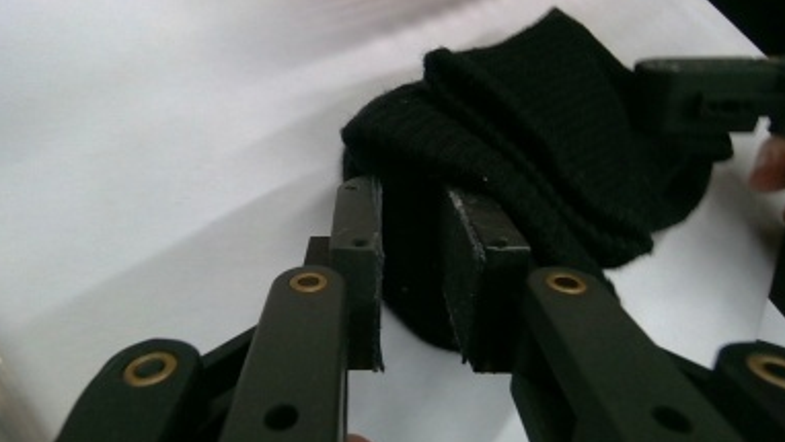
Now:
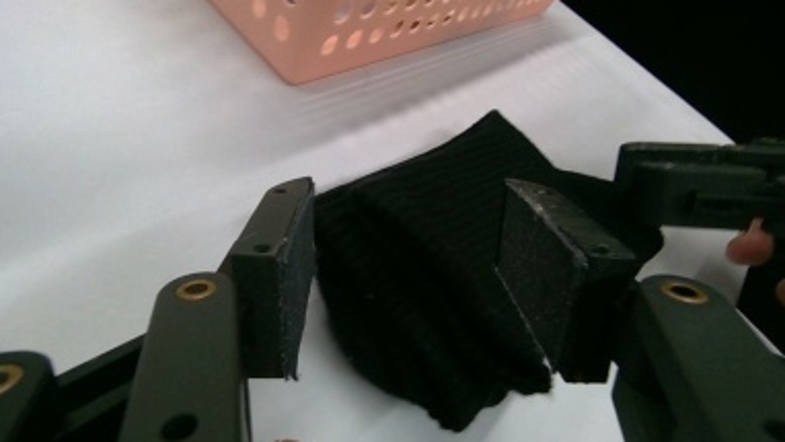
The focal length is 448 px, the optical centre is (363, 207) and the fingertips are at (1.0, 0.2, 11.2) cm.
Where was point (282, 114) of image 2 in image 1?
[307, 10]
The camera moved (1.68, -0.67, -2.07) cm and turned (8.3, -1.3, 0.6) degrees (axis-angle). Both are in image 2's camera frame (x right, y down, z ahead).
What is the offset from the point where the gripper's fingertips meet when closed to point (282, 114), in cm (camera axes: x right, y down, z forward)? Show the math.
Same point in image 1: (307, 10)
Lens distortion: small
Corrected for the turn = (307, 10) rotated by (-8.3, 1.3, -0.6) degrees = (318, 84)
Shift in x = 318 - 282 = 36 px
Pixels from centre = 318 - 363 = -45 px
Depth = (focal length · move right - pixels from centre · move ahead) / shift = (448 · 1.68 - (-45) · (-2.07)) / 36 = (752.64 - 93.15) / 36 = 659.49 / 36 = 18.3 cm
Right of the camera = (x - centre x) · depth / focal length = (282 - 363) · 18.3 / 448 = -3.3 cm
Down from the camera = (y - centre y) · depth / focal length = (114 - 207) · 18.3 / 448 = -3.8 cm
From the fingertips = (right, down, depth) - fingertips = (-3.3, -3.8, 18.3) - (1.0, 0.2, 11.2) = (-4.3, -4.0, 7.1) cm
Between the fingers? no
